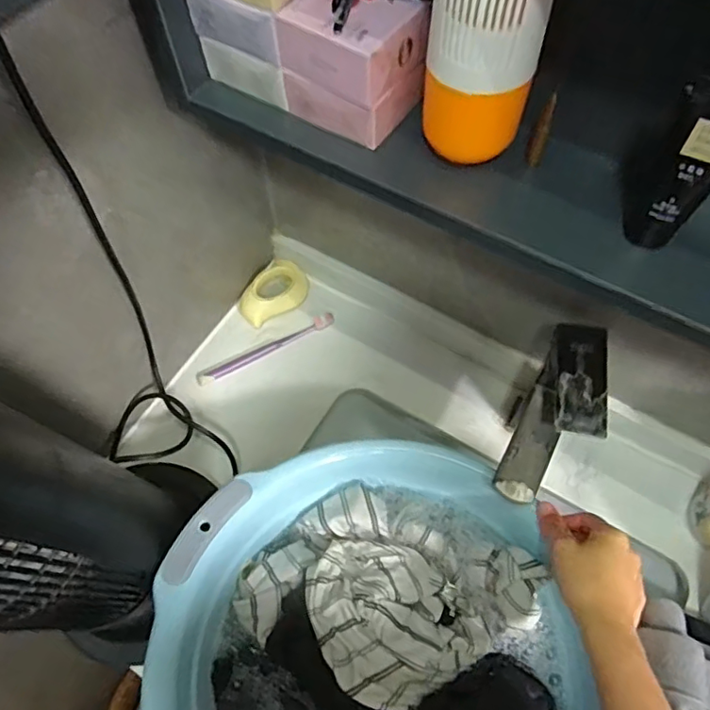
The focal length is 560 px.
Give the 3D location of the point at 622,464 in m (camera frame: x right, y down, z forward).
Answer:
(0.306, 0.126, 0.643)

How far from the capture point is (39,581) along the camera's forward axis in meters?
0.319

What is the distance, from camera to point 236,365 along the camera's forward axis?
728 mm

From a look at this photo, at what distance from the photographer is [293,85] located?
1.329 feet

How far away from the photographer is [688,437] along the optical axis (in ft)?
2.029

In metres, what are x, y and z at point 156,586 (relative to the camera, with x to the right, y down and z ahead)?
(-0.167, 0.194, 0.457)

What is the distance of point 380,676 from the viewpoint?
0.460 metres

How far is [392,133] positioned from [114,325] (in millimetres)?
343

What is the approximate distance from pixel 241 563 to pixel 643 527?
0.438 meters

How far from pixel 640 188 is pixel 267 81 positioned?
10.59 inches

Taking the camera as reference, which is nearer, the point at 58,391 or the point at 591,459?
the point at 58,391

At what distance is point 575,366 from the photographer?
0.504 meters

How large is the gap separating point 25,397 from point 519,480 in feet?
1.498

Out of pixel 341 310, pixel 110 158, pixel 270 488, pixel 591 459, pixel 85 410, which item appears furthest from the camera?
pixel 341 310

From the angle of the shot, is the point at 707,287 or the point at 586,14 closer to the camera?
the point at 586,14

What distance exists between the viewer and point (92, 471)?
0.565 metres

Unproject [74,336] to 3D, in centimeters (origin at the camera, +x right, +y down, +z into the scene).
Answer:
(-26.7, -1.7, 52.7)

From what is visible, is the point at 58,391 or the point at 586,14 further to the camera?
the point at 58,391

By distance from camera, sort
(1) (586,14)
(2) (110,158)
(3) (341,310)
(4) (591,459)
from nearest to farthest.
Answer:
(1) (586,14)
(2) (110,158)
(4) (591,459)
(3) (341,310)

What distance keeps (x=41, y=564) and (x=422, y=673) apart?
320 mm

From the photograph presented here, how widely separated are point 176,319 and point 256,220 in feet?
0.512

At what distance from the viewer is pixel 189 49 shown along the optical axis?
42.3cm

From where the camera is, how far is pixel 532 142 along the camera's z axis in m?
0.388
